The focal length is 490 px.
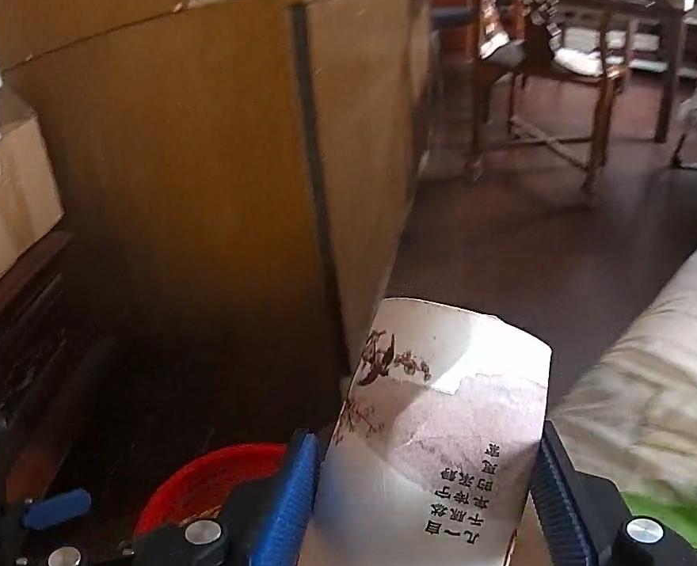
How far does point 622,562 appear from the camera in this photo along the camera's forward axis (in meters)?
0.060

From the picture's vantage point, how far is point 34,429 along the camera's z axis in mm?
601

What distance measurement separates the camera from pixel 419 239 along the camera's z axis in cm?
132.5

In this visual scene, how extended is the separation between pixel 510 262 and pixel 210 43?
3.054 feet

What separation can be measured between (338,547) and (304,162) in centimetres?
54.7

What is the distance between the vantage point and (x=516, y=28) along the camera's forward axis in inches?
48.92

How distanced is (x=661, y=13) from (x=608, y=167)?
0.781 metres

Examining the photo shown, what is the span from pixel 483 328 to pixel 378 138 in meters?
0.844

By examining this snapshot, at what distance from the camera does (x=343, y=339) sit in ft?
2.530

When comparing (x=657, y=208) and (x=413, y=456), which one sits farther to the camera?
(x=657, y=208)

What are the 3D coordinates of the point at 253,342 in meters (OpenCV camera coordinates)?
(-0.159, 0.097, 0.799)

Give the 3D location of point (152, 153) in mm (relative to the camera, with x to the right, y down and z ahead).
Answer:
(-278, -180, 628)

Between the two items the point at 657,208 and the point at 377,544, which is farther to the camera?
the point at 657,208

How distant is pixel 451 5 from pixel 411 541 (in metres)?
3.429

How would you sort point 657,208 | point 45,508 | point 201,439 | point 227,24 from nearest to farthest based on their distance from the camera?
point 45,508, point 227,24, point 201,439, point 657,208

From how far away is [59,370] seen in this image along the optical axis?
0.666 meters

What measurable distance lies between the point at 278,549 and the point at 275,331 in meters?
0.703

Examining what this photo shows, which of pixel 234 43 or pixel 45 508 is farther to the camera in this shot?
pixel 234 43

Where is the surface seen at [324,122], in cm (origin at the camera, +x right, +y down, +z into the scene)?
(-3.4, -20.1, 58.9)

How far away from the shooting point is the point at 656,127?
1.830 m

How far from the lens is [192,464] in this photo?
0.419 meters

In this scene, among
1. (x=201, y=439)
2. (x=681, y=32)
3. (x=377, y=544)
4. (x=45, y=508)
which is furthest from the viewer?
(x=681, y=32)

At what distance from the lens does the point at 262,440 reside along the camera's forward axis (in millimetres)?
843
